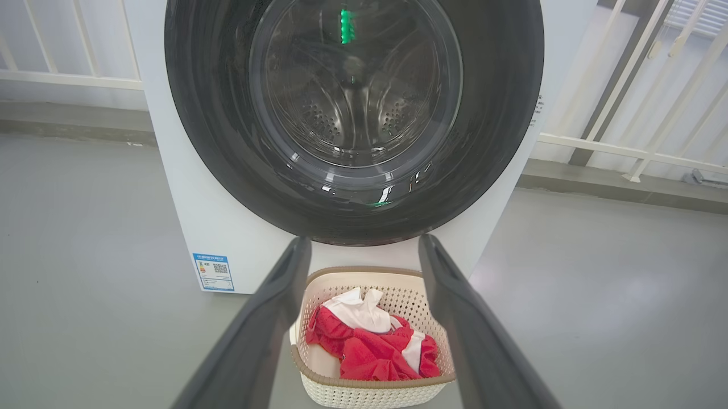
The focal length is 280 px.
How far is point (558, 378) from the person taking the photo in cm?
54.7

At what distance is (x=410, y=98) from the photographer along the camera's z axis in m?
0.418

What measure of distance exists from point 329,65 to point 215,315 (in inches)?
21.58

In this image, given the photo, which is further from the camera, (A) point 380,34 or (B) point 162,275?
(B) point 162,275

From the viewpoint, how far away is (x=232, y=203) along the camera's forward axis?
18.86 inches

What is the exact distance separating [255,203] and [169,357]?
0.348 meters

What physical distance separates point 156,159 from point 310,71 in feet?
3.466

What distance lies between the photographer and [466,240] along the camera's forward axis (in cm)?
53.5

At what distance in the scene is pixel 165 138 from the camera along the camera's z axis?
1.371ft

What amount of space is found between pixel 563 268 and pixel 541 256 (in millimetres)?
69

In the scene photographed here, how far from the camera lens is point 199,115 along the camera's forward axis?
1.189 feet

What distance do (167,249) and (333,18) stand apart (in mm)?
712

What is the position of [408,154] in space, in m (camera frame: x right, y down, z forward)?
(0.073, -0.075, 0.458)

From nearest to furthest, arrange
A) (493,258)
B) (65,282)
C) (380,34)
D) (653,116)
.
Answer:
(380,34) → (65,282) → (493,258) → (653,116)

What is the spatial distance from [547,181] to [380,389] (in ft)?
4.442

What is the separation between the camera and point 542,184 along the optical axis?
1.364 m

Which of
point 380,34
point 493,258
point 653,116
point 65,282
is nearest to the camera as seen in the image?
point 380,34

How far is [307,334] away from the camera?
0.504 meters

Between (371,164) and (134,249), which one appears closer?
(371,164)

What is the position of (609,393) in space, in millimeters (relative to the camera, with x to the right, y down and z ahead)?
(495, 391, 529)

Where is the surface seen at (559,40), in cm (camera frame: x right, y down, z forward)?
(26.0, -21.3, 35.6)

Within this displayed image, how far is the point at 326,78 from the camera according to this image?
0.418m
